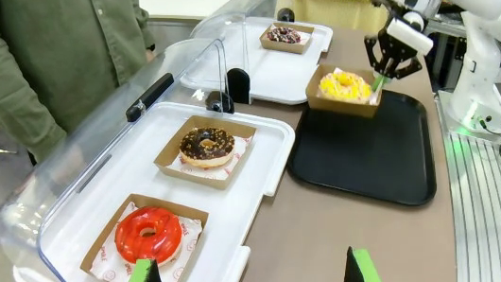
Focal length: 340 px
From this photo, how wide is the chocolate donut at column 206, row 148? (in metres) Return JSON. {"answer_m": 0.093}
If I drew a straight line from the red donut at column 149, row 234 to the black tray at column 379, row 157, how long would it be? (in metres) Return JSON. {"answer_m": 0.415}
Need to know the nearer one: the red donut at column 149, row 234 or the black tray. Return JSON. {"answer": "red donut"}
